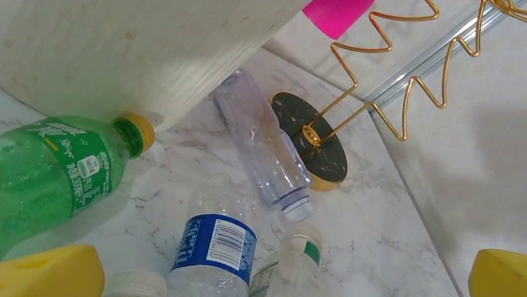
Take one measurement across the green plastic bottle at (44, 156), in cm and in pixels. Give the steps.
True size ≈ 5.7 cm
Edge pixels: (26, 126), (77, 212)
Size in the image = √((77 − 26)² + (212 − 126)²) = 100 px
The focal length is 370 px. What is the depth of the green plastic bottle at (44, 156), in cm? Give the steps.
Distance = focal length × true size ÷ size in the image = 370 × 5.7 ÷ 100 = 21.1 cm
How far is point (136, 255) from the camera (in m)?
0.265
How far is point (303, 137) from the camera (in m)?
0.497
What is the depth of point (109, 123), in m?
0.259
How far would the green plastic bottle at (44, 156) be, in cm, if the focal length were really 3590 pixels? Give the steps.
Distance = focal length × true size ÷ size in the image = 3590 × 5.7 ÷ 100 = 204.6 cm
